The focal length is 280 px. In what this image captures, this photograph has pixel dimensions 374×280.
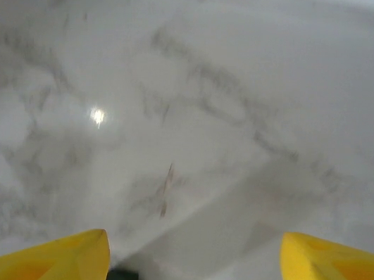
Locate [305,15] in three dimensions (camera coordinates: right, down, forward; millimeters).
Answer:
(76, -79, 173)

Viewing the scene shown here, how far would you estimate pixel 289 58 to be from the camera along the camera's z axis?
0.174 meters

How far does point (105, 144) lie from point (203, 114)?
0.071m

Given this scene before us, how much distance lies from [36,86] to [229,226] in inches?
6.71

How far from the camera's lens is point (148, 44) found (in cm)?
19.2

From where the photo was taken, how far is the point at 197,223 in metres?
0.178

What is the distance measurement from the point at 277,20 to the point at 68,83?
151mm

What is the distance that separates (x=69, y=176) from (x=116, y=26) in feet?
0.366

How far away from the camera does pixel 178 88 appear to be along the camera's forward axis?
0.609 ft

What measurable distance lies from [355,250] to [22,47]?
0.786 ft

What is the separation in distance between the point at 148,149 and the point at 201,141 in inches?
1.44

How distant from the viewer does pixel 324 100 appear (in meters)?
0.168

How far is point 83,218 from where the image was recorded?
19.3cm

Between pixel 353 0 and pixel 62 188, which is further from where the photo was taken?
pixel 62 188

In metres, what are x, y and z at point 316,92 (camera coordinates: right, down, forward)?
(0.080, -0.030, 0.169)

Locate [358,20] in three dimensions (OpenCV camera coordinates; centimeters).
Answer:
(10.6, -7.4, 16.7)

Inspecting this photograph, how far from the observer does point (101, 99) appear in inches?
7.70

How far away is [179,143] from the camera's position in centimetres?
18.3

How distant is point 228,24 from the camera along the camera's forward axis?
0.597 ft

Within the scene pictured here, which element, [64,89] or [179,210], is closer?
[179,210]

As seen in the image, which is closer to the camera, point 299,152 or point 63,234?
point 299,152
